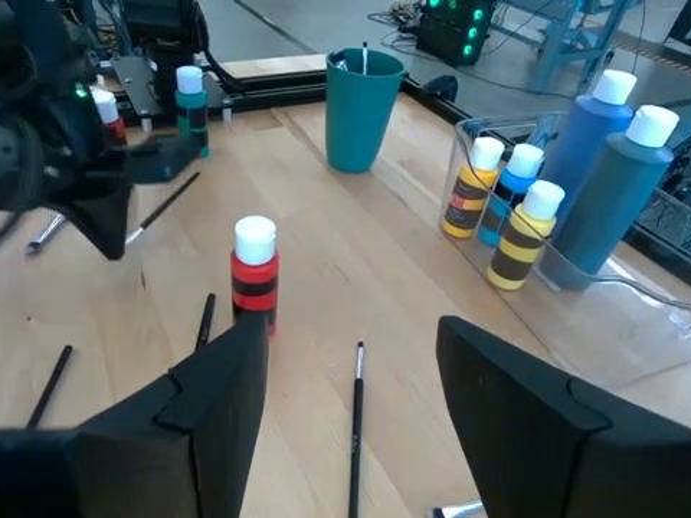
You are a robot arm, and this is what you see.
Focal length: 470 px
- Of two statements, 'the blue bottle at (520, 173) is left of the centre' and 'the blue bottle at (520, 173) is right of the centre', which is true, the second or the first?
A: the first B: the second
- B
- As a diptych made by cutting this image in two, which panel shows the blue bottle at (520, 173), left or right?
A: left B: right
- B
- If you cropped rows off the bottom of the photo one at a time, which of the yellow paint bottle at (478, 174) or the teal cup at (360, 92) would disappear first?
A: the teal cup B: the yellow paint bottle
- B
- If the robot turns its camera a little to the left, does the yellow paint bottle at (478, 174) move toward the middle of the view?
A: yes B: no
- B
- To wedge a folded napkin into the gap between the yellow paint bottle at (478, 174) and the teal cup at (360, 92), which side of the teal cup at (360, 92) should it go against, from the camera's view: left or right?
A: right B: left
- A
